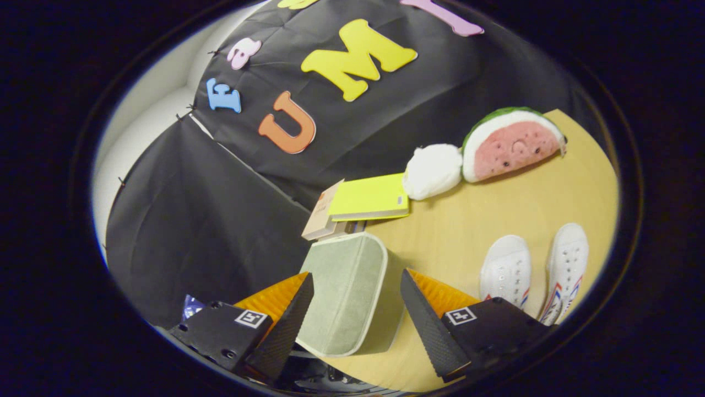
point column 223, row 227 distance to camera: 794 mm.
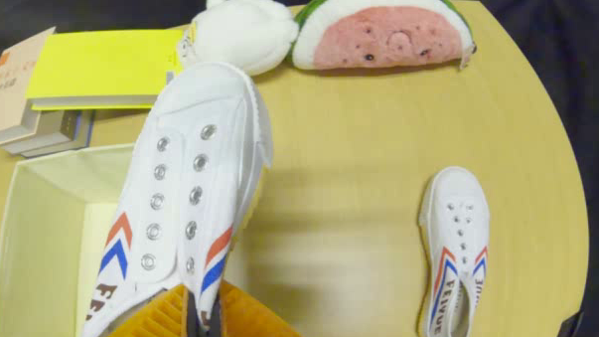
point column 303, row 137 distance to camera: 450 mm.
